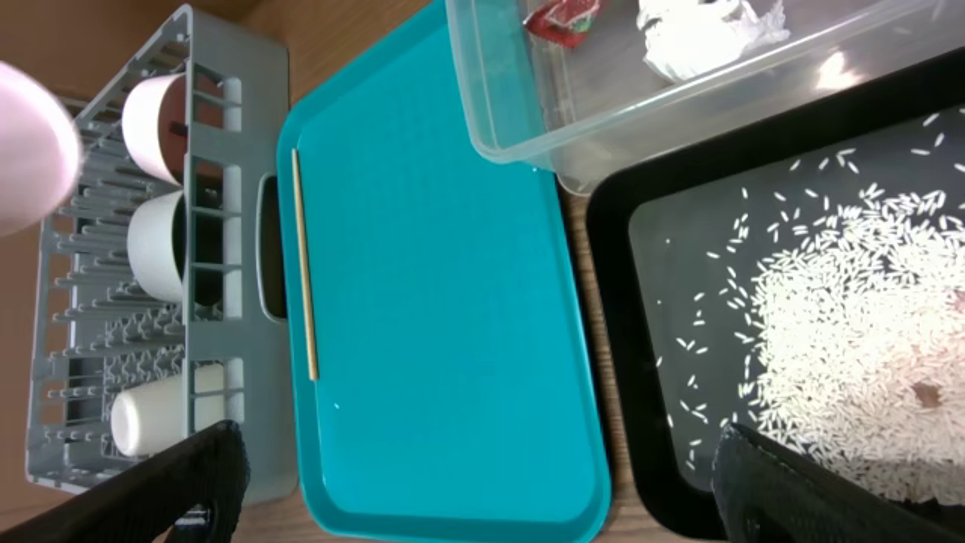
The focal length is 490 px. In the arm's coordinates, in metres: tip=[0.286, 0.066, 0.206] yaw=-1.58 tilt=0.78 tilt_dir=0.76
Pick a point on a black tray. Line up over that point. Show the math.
Black tray: pixel (923, 89)
Spot straight below the gripper: (699, 367)
Error right in the picture ≈ 0.097 m
Error up in the picture ≈ 0.122 m
Picture right, in the arm's axes = (cos(yaw), sin(yaw)) = (cos(-1.58), sin(-1.58)) = (-0.009, -1.000)
Picture up, in the arm's axes = (-sin(yaw), cos(yaw)) = (1.000, -0.009)
Move = error right × picture right + error up × picture up = 0.097 × (-0.009, -1.000) + 0.122 × (1.000, -0.009) = (0.121, -0.098) m
Goal = tip + move = (0.286, 0.066) + (0.121, -0.098) = (0.407, -0.032) m
Distance to move = √(0.121² + (-0.098)²) = 0.156 m
Already lined up (within 0.02 m)? 0.156 ≥ 0.02, so no
